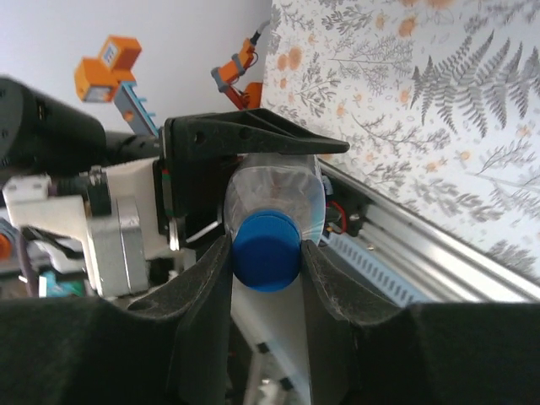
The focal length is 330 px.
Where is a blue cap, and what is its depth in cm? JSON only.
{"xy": [266, 251], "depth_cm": 13.4}
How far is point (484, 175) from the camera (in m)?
0.347
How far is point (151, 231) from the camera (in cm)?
20.3
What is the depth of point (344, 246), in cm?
54.8
